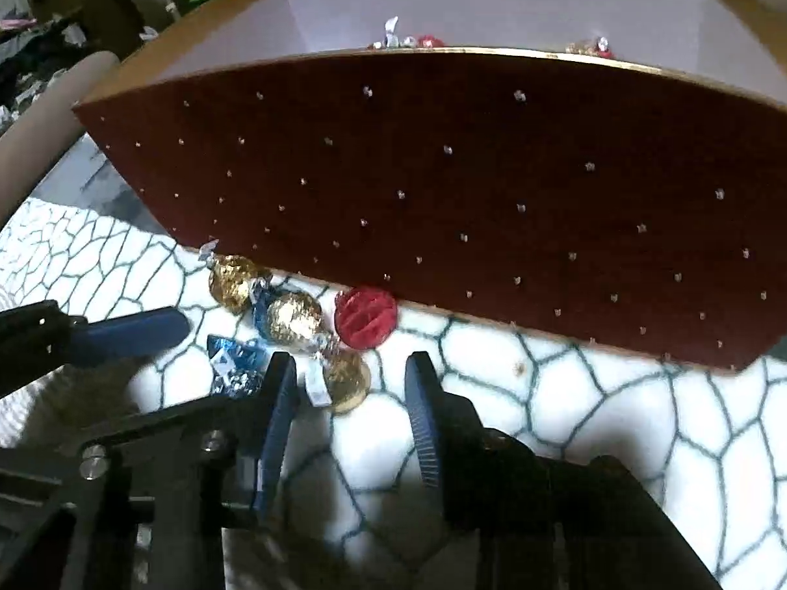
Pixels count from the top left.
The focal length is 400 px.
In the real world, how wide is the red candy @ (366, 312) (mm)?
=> 21 mm
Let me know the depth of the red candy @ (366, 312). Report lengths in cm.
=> 13.3 cm
